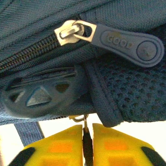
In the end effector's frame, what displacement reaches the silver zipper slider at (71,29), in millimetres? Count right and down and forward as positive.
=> (-9, -62, +9)
